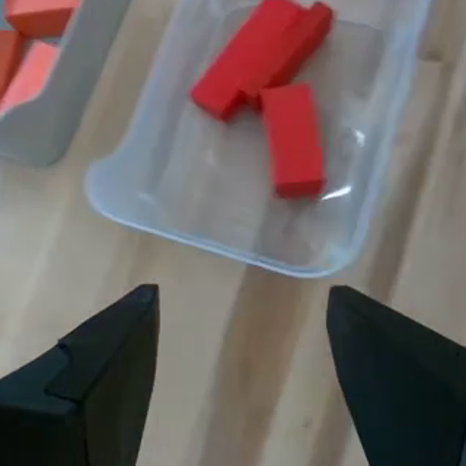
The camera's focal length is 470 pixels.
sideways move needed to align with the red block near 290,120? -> It comes to 3.7 centimetres right.
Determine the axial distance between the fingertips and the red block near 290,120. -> Around 18.7 centimetres forward.
